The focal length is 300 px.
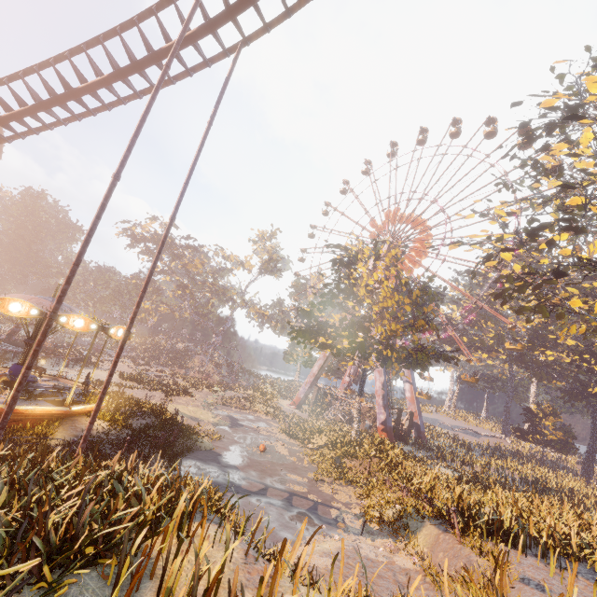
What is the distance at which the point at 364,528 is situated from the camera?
13000mm

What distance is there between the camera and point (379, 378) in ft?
117

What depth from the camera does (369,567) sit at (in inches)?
383

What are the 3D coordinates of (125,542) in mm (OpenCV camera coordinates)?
(-2609, 3677, 4500)

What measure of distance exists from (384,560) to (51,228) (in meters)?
93.1

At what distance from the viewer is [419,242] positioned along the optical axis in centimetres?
4244

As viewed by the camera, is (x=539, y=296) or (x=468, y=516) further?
(x=539, y=296)

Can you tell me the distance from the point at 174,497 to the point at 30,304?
9358 millimetres

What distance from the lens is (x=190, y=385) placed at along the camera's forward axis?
36.8m

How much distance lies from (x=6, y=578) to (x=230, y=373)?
57.6 meters

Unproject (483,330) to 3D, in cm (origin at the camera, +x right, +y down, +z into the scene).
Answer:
(3485, 606, 5619)

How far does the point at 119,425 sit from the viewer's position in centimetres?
1343

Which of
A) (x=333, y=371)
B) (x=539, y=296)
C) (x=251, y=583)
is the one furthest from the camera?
(x=333, y=371)

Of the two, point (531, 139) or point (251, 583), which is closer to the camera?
point (251, 583)

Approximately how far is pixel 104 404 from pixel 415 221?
149ft

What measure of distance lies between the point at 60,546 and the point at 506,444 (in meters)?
65.5

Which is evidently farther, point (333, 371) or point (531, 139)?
point (333, 371)

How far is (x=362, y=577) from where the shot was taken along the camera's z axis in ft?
29.9

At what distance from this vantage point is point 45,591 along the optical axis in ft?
14.3

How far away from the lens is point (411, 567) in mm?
10273

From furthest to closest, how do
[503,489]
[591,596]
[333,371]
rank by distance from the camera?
1. [333,371]
2. [503,489]
3. [591,596]

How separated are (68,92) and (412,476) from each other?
26.0 m

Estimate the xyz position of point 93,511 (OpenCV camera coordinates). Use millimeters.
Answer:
(-3955, 4117, 5766)
